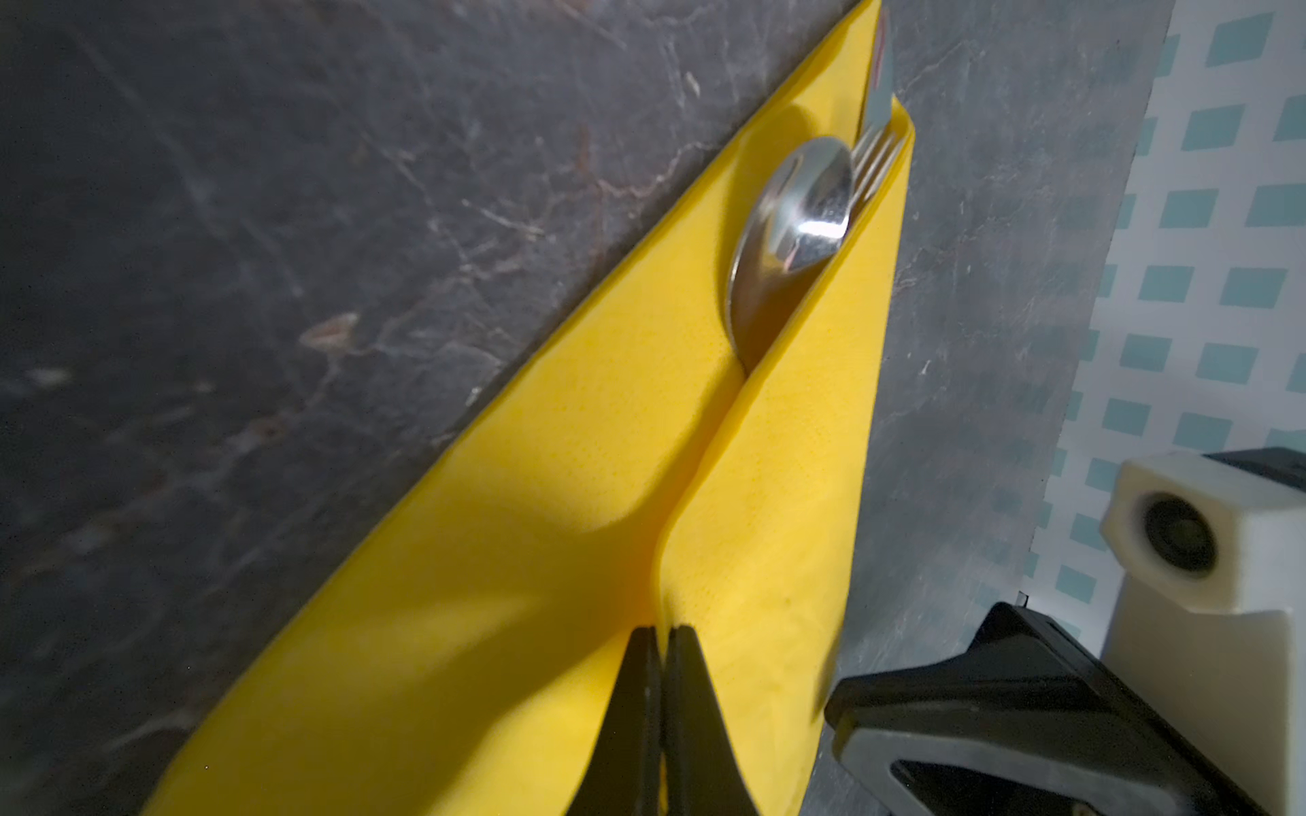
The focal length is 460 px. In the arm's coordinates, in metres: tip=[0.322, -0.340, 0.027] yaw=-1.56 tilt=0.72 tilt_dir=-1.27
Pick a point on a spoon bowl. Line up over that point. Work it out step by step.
Spoon bowl: at (791, 226)
Where the gripper would land: (615, 616)
Gap right in the picture ≈ 0.037 m
Gap up in the picture ≈ 0.080 m
Picture right, in the arm's axes = (cos(yaw), sin(yaw)) = (cos(-1.56), sin(-1.56)) = (0.011, -1.000)
Picture up, in the arm's axes = (-sin(yaw), cos(yaw)) = (1.000, 0.011)
Move = gap right * picture right + gap up * picture up = 0.037 * (0.011, -1.000) + 0.080 * (1.000, 0.011) = (0.080, -0.036) m
New position = tip + move = (0.322, -0.340) + (0.080, -0.036) = (0.402, -0.376) m
Length of the move = sqrt(0.080^2 + (-0.036)^2) = 0.088 m
Lined up before the move (within 0.02 m)? 0.088 >= 0.02, so no
